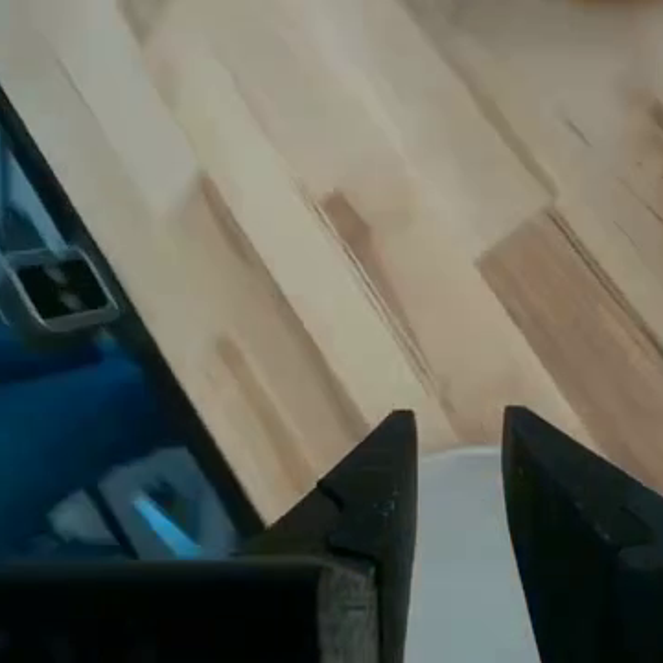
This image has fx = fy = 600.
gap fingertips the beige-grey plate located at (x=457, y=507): 17.3 cm
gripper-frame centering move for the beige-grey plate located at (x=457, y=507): right 1.4 cm and down 11.4 cm
